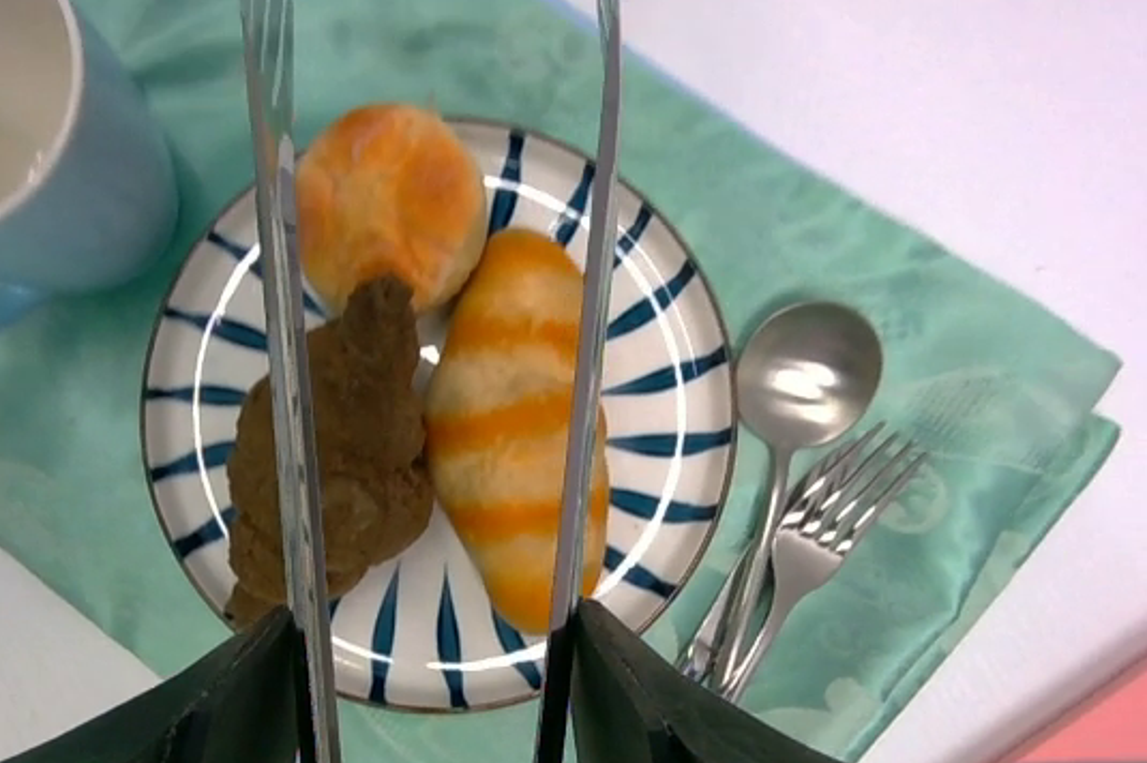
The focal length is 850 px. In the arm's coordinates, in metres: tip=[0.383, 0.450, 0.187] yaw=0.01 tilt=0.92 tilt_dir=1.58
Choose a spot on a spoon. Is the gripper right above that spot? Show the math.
Spoon: pixel (809, 371)
Going straight down, the gripper lands at: (458, 581)
Offset right in the image ≈ 0.119 m
Offset up in the image ≈ 0.069 m
Image right, in the arm's axes = (cos(yaw), sin(yaw)) = (cos(0.01), sin(0.01)) = (1.000, 0.010)
Image up, in the arm's axes = (-sin(yaw), cos(yaw)) = (-0.010, 1.000)
Move = offset right · image right + offset up · image up = 0.119 · (1.000, 0.010) + 0.069 · (-0.010, 1.000) = (0.118, 0.070) m
Target = tip + move = (0.383, 0.450) + (0.118, 0.070) = (0.501, 0.520) m
Length of the move = √(0.118² + 0.070²) = 0.137 m
Lined up (within 0.02 m)? 0.137 ≥ 0.02, so no
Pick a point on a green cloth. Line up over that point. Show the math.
Green cloth: pixel (22, 436)
Going straight down, the gripper lands at: (458, 581)
Offset right in the image ≈ -0.154 m
Offset up in the image ≈ 0.055 m
Image right, in the arm's axes = (cos(yaw), sin(yaw)) = (cos(0.01), sin(0.01)) = (1.000, 0.010)
Image up, in the arm's axes = (-sin(yaw), cos(yaw)) = (-0.010, 1.000)
Move = offset right · image right + offset up · image up = -0.154 · (1.000, 0.010) + 0.055 · (-0.010, 1.000) = (-0.155, 0.053) m
Target = tip + move = (0.383, 0.450) + (-0.155, 0.053) = (0.228, 0.503) m
Length of the move = √((-0.155)² + 0.053²) = 0.164 m
Lined up before moving (within 0.02 m)? 0.164 ≥ 0.02, so no
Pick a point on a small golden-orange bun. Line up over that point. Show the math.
Small golden-orange bun: pixel (389, 183)
Going straight down, the gripper lands at: (458, 581)
Offset right in the image ≈ -0.018 m
Offset up in the image ≈ 0.122 m
Image right, in the arm's axes = (cos(yaw), sin(yaw)) = (cos(0.01), sin(0.01)) = (1.000, 0.010)
Image up, in the arm's axes = (-sin(yaw), cos(yaw)) = (-0.010, 1.000)
Move = offset right · image right + offset up · image up = -0.018 · (1.000, 0.010) + 0.122 · (-0.010, 1.000) = (-0.019, 0.122) m
Target = tip + move = (0.383, 0.450) + (-0.019, 0.122) = (0.364, 0.572) m
Length of the move = √((-0.019)² + 0.122²) = 0.123 m
Lined up before moving (within 0.02 m)? 0.123 ≥ 0.02, so no
